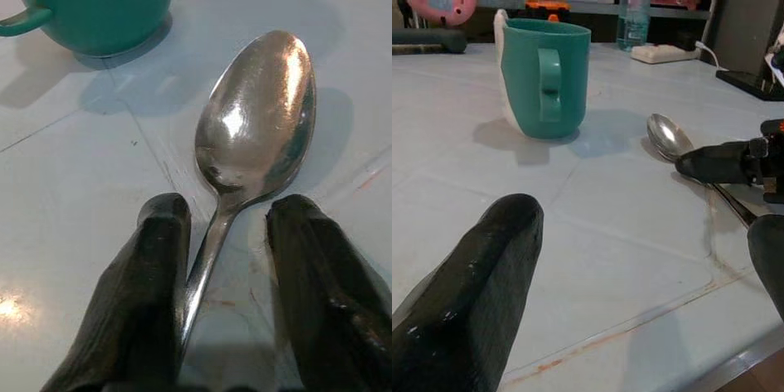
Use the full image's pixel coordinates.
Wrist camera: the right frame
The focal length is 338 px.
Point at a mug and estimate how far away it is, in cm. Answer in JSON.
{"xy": [544, 77], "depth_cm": 26.1}
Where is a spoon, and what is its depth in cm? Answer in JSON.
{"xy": [667, 134], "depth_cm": 32.0}
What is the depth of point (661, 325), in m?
0.166
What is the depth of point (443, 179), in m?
0.248
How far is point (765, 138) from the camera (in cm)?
22.7
